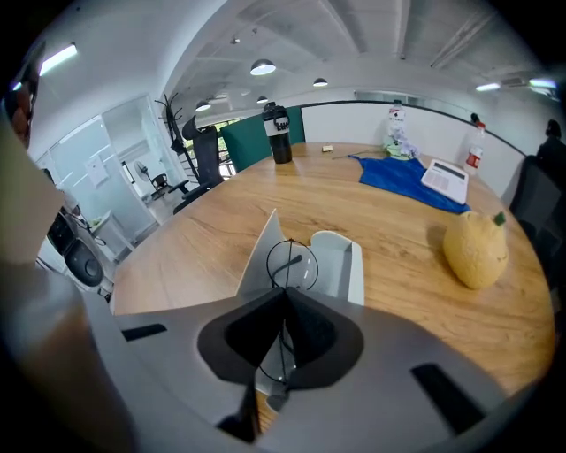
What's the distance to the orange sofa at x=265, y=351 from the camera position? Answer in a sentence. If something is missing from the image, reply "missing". missing
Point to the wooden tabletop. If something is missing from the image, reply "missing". x=195, y=234
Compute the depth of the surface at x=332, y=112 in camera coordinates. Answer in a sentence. The camera sees the surface at x=332, y=112 at a depth of 53.6 centimetres.
